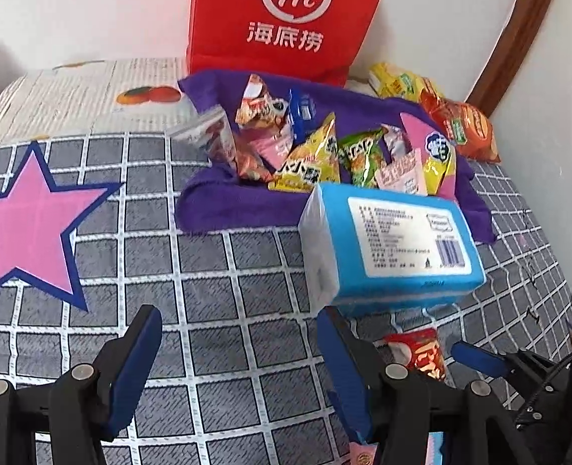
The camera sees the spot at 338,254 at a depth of 20 centimeters.
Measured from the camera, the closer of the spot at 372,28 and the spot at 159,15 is the spot at 159,15.
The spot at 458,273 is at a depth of 22 centimeters.
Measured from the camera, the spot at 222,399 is 17 centimeters away.
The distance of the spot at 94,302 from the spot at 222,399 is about 11 centimeters.
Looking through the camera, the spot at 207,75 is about 31 centimeters away.
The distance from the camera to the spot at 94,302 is 18 centimeters.
